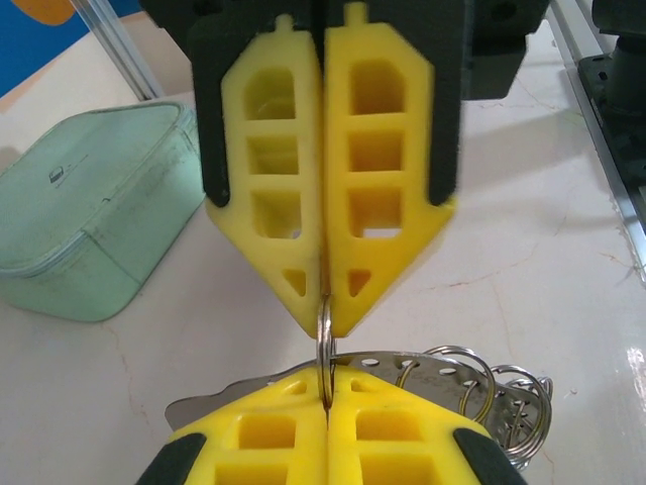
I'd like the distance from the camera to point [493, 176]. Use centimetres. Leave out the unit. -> 36.1
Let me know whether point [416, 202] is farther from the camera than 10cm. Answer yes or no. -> No.
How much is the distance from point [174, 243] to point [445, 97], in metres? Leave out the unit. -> 0.406
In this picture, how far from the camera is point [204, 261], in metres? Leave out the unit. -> 0.398
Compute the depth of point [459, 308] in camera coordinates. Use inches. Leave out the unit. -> 11.2
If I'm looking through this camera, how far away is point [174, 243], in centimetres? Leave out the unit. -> 43.2
